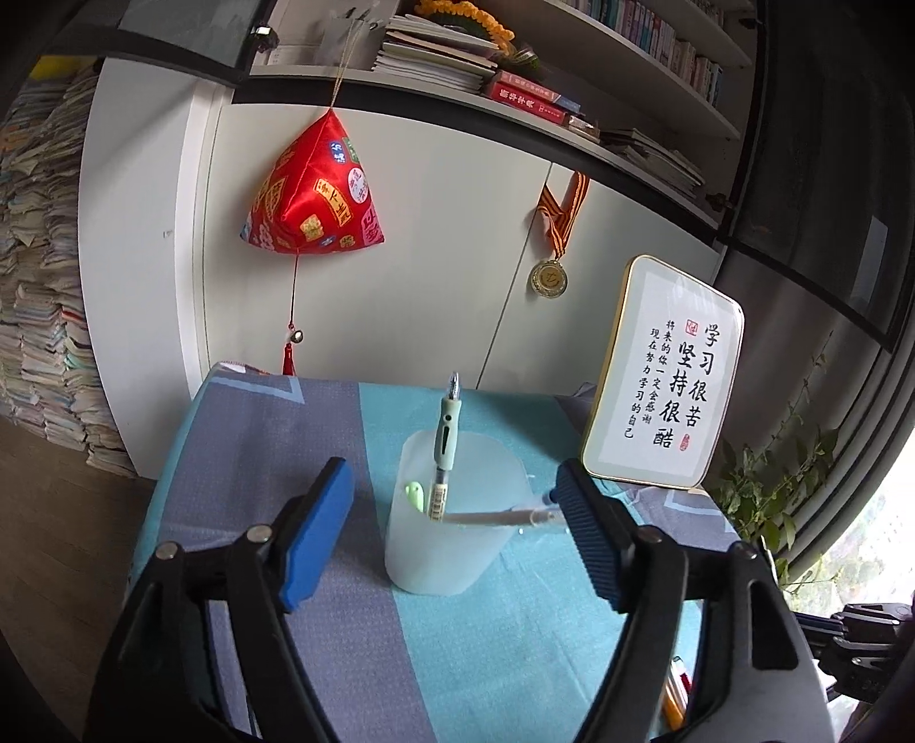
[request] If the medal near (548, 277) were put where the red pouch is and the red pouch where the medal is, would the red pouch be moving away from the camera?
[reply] Yes
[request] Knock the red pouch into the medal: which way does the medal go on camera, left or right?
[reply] Right
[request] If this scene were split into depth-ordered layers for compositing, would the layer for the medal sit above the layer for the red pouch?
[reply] No
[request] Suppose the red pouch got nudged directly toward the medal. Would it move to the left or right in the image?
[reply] Right
